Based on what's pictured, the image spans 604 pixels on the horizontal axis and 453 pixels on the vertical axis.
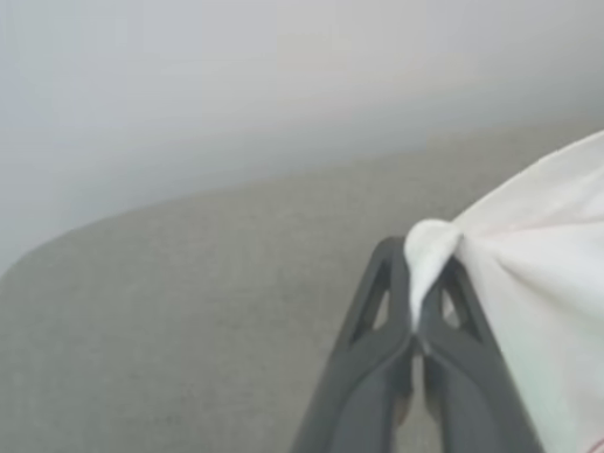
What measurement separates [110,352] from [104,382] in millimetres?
19

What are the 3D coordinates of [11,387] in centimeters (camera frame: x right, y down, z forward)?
(-17.3, 9.5, 39.9)

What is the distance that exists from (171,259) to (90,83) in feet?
0.656

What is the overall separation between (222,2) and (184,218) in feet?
0.565

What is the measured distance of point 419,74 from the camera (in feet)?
1.698

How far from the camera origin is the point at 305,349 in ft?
1.177

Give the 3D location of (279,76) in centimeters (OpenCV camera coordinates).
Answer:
(-2.1, -13.6, 51.9)

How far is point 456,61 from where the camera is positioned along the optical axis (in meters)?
0.506

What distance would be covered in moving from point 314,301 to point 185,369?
84 mm

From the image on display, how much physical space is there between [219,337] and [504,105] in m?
0.360

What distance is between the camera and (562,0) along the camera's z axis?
45.0 cm

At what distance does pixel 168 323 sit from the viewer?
0.395 metres

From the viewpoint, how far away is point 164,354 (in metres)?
0.383

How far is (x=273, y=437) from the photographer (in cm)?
33.6

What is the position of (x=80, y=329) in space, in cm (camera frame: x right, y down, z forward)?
(-13.9, 6.4, 41.0)

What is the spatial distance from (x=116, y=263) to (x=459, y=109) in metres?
0.338

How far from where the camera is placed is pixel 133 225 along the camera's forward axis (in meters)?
0.449

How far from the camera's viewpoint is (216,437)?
34.5 centimetres
